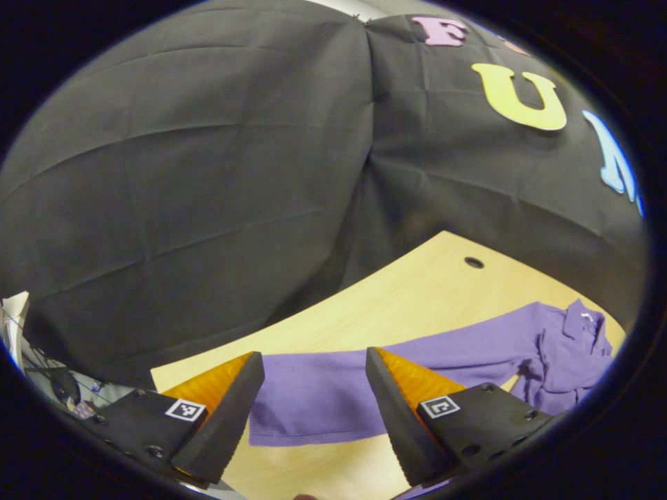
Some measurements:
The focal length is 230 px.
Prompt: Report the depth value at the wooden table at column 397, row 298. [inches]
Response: 14.3 in

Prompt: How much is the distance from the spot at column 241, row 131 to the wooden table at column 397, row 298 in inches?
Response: 26.4 in

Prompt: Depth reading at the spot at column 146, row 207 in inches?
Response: 17.5 in

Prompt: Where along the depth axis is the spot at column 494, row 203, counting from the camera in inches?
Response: 22.5 in

